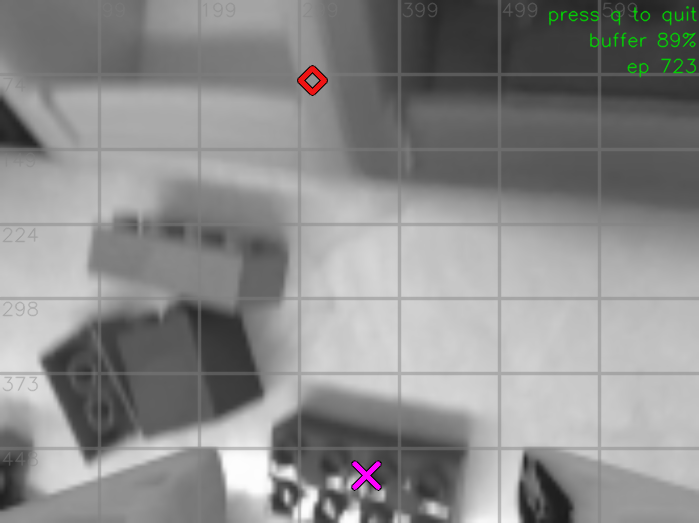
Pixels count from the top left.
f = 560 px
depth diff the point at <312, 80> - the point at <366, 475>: -0.036 m
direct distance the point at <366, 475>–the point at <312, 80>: 0.119 m
